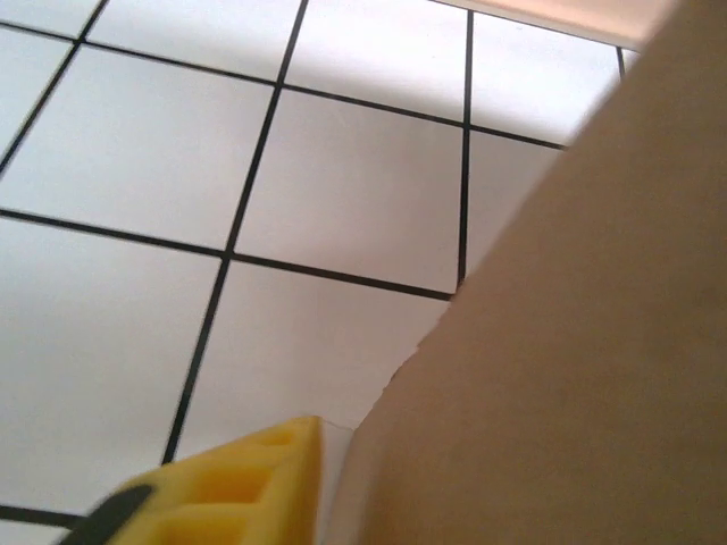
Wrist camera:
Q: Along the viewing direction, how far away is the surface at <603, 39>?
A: 11.4 in
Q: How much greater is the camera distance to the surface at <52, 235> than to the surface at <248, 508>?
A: 4.6 in
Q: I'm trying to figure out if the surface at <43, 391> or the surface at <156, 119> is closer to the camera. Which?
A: The surface at <43, 391>
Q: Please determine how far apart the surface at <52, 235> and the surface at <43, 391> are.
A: 2.4 in
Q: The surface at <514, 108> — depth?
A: 9.8 in
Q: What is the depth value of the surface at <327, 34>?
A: 9.8 in
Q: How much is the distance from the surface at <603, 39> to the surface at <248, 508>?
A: 13.5 in
